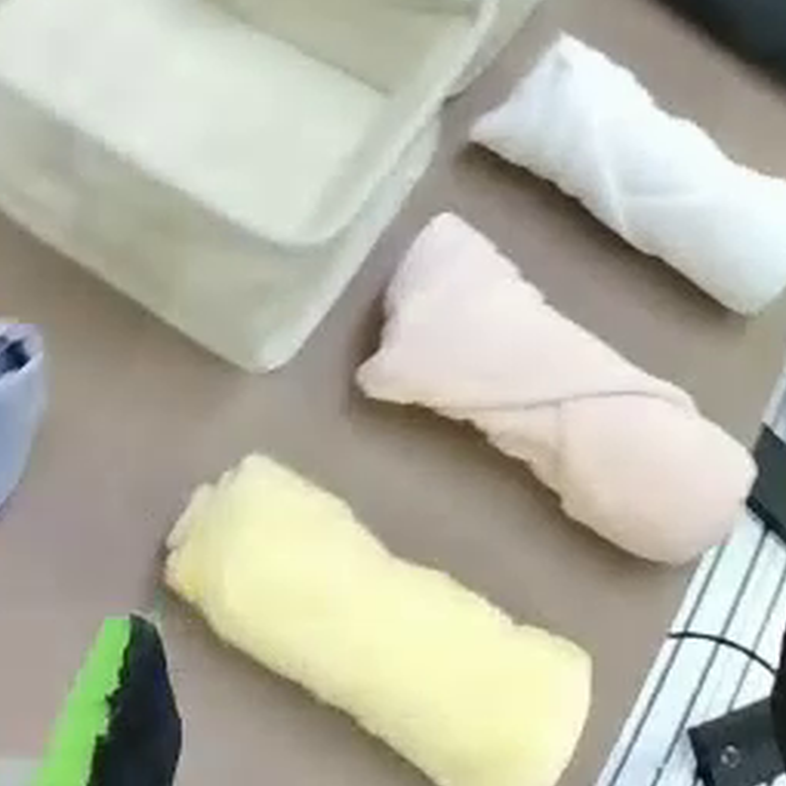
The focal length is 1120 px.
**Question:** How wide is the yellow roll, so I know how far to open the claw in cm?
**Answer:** ~8 centimetres

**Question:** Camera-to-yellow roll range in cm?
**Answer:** ~51 centimetres

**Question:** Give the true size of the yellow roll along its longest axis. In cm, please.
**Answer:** ~22 centimetres

